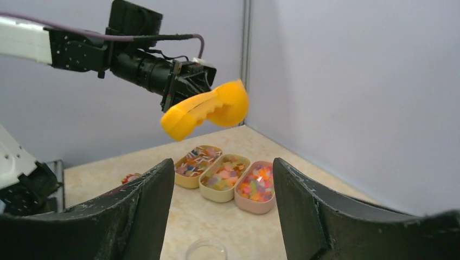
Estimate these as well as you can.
From the end effector fingertips to the yellow-orange scoop @ [219, 105] it is 0.11 m.
